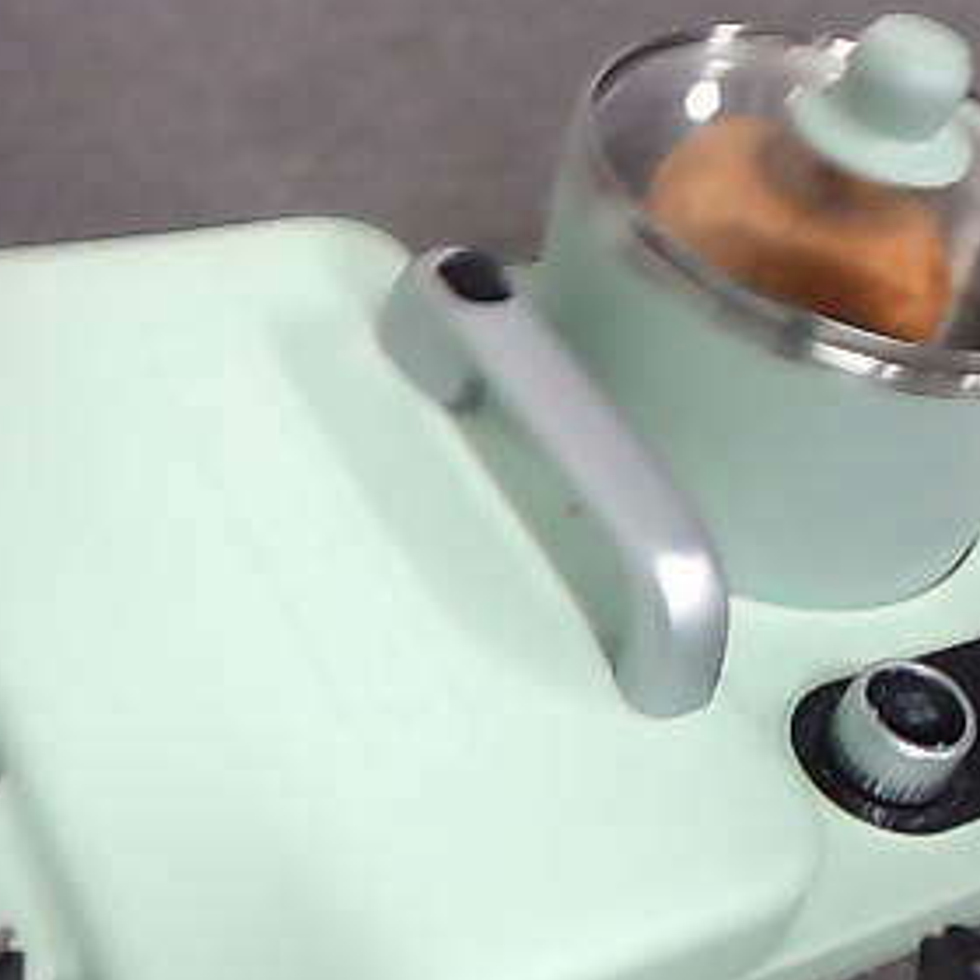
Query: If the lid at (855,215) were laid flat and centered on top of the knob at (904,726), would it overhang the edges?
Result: yes
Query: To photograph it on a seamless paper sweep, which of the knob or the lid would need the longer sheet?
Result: the lid
